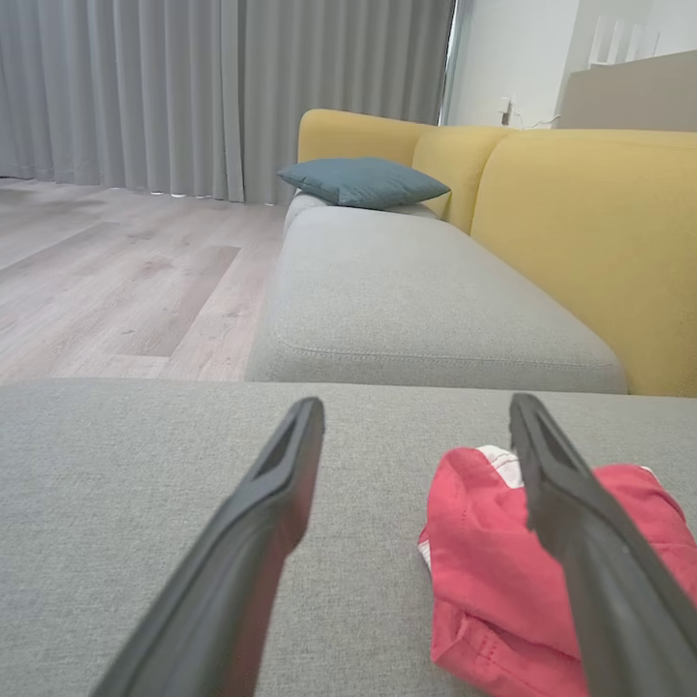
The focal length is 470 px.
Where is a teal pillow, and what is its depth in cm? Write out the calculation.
Location: (363, 182)
Opposite edges: (287, 182), (440, 182)
Size in the image = 440 − 287 = 153 px
Actual size ≈ 57.2 cm
Depth = focal length × actual size / size in the image = 470 × 57.2 / 153 = 175.7 cm
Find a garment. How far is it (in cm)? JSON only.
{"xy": [501, 637], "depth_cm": 18.9}
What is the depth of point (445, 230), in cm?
139.8
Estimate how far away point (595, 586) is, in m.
0.065
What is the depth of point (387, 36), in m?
3.167
